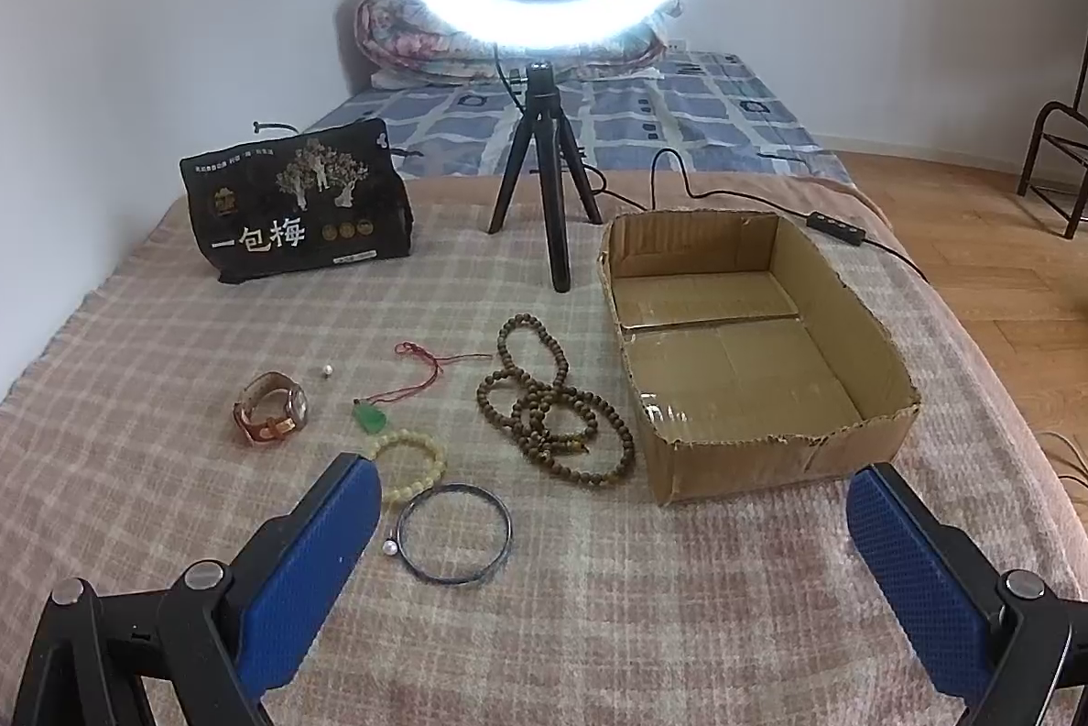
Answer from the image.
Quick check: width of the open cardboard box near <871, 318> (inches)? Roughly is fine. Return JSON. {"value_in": 7}
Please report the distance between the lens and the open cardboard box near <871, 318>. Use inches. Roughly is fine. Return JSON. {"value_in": 14}
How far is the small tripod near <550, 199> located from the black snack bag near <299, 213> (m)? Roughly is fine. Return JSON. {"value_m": 0.26}
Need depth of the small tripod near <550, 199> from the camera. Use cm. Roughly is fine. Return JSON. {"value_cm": 50}
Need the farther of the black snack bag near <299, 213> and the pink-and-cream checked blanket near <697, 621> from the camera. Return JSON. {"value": "black snack bag"}
